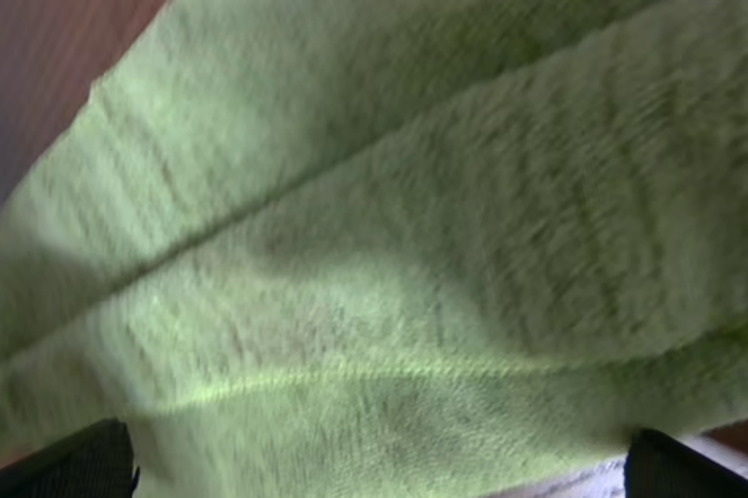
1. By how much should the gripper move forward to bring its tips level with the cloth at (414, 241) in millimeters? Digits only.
42
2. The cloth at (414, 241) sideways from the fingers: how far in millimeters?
right by 9
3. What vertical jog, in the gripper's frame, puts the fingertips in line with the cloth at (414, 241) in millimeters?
up by 30
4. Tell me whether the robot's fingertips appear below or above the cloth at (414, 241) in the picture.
below
